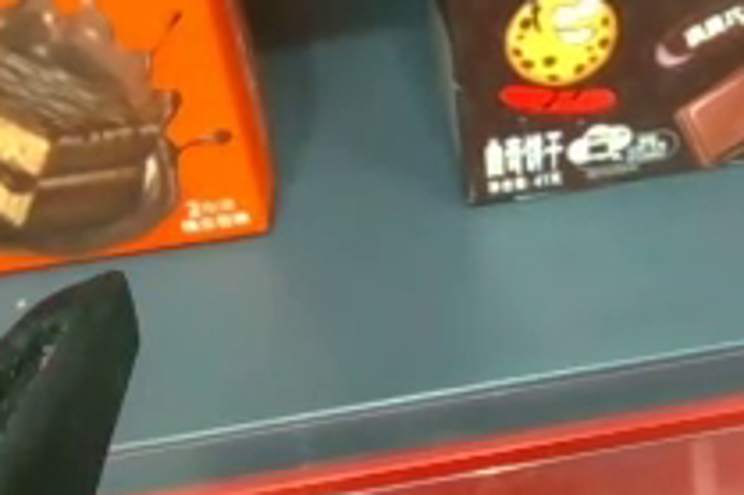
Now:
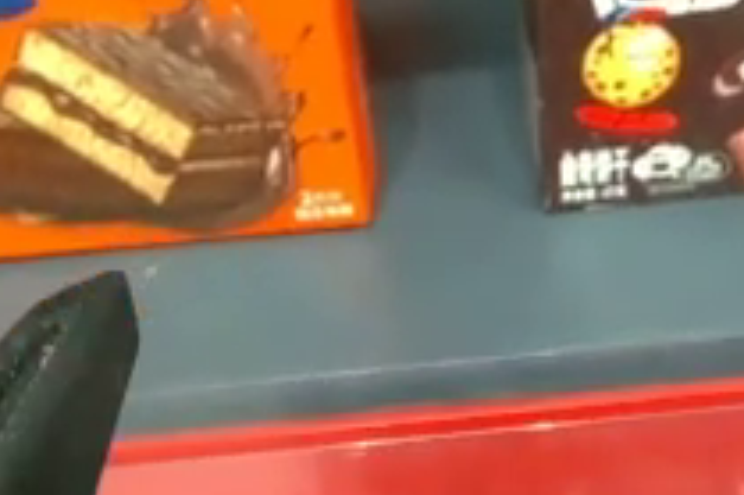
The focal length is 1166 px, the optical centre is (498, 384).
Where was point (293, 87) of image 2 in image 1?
[165, 85]
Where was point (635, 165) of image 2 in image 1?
[570, 149]
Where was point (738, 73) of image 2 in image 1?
[684, 40]
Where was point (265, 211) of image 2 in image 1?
[146, 226]
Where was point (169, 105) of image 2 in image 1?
[16, 114]
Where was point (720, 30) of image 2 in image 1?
out of view
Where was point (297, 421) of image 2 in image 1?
[200, 484]
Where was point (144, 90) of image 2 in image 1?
out of view
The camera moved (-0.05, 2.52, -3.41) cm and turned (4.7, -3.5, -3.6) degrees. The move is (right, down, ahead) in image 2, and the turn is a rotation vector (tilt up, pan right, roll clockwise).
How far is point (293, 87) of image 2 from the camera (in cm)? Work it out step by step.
Same point in image 1: (165, 85)
Lens distortion: small
Without the rotation = (165, 85) rotated by (-4.7, 3.5, 3.6) degrees = (262, 171)
Disparity in y = 171 − 87 = 84 px
Pixels from centre = 171 − 384 = -213 px
Depth = (focal length × move down − pixels from centre × move ahead) ÷ disparity = (1166 × 2.52 − (-213) × (-3.41)) ÷ 84 = (2938.32 − 726.33) ÷ 84 = 2211.99 ÷ 84 = 26.3 cm
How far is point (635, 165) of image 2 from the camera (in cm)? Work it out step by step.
Same point in image 1: (570, 149)
Lens distortion: small
Without the rotation = (570, 149) rotated by (-4.7, 3.5, 3.6) degrees = (652, 253)
Disparity in y = 253 − 165 = 88 px
Pixels from centre = 253 − 384 = -131 px
Depth = (focal length × move down − pixels from centre × move ahead) ÷ disparity = (1166 × 2.52 − (-131) × (-3.41)) ÷ 88 = (2938.32 − 446.71) ÷ 88 = 2491.61 ÷ 88 = 28.3 cm
